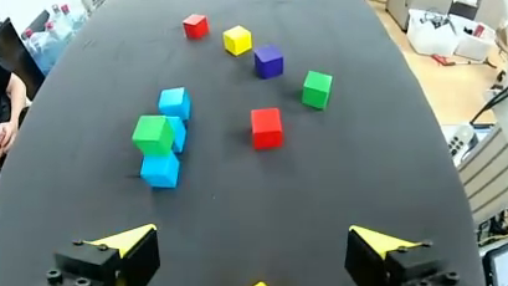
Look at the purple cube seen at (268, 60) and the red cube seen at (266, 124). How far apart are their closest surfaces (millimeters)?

Roughly 78 millimeters

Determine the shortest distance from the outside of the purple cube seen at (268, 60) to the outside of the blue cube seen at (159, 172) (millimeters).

Roughly 160 millimeters

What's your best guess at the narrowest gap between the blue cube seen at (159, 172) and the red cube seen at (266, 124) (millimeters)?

Roughly 82 millimeters

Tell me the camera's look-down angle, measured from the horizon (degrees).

Roughly 56°

